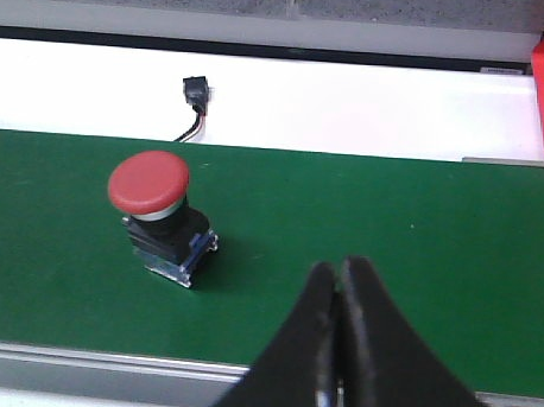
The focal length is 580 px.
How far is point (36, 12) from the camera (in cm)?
57.4
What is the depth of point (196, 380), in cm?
30.7
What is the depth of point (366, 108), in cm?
51.8
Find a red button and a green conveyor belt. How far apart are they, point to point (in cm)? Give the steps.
Red button: pixel (146, 184), depth ~ 27.8 cm
Green conveyor belt: pixel (481, 249), depth ~ 33.9 cm
Gap across the image ~ 17.9 cm
Depth gap = 33.9 - 27.8 = 6.1 cm
Straight-line distance = sqrt(gap across the image**2 + depth gap**2) = sqrt(17.9**2 + 6.1**2) = 18.9 cm
